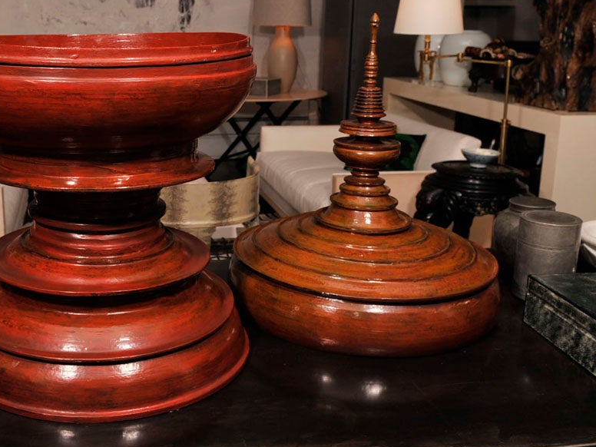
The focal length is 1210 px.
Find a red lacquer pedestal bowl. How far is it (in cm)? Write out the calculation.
Pixel: (95, 222)
Opposite edges: (95, 36), (95, 420)
Span in pixels = 420 - 36 = 384 px
Actual span ≈ 52.9 cm
Distance = focal length · actual span / span in pixels = 1210 · 52.9 / 384 = 166.7 cm
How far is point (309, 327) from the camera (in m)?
1.781
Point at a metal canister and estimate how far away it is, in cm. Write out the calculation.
Pixel: (544, 246)
Opposite edges: (511, 293), (567, 213)
Span in pixels = √((567 - 511)² + (293 - 213)²) = 98 px
Actual span ≈ 15.4 cm
Distance = focal length · actual span / span in pixels = 1210 · 15.4 / 98 = 190.1 cm
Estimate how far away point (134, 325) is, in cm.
167.9
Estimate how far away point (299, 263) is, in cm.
180.2
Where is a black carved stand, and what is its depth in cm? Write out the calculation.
Pixel: (465, 193)
Opposite edges: (416, 205), (521, 180)
Span in pixels = √((521 - 416)² + (205 - 180)²) = 108 px
Actual span ≈ 33.4 cm
Distance = focal length · actual span / span in pixels = 1210 · 33.4 / 108 = 374.2 cm
